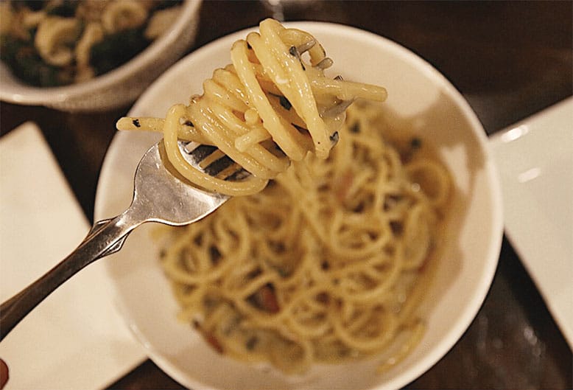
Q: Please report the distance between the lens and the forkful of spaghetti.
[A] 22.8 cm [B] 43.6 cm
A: [A] 22.8 cm
